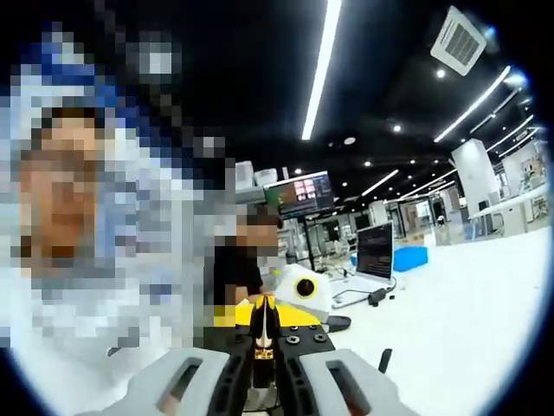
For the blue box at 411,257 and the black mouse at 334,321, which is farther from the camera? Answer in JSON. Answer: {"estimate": "blue box"}
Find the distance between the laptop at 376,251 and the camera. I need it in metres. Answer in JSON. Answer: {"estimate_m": 0.682}
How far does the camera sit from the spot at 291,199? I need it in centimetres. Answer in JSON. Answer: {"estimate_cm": 162.9}
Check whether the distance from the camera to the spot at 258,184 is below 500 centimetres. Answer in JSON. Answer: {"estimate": true}
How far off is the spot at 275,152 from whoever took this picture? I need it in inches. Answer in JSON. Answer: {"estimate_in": 133.4}
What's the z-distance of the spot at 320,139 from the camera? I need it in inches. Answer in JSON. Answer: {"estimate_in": 123.0}
